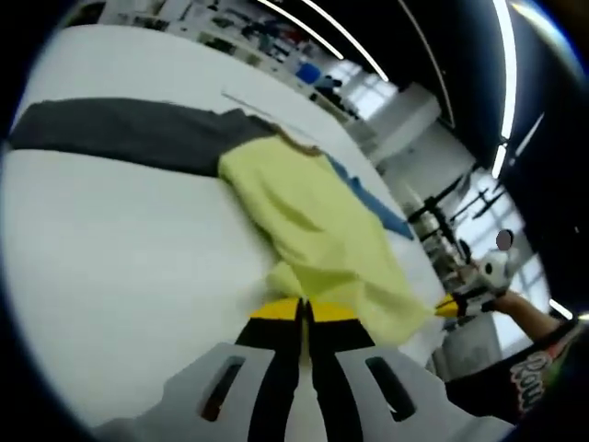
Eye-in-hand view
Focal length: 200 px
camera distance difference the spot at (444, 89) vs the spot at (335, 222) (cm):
215
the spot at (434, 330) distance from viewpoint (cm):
31
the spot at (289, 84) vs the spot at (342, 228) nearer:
spot at (342, 228)
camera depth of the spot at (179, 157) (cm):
16
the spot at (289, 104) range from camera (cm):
57
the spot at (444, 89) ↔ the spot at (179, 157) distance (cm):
437
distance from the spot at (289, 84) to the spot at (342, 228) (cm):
230
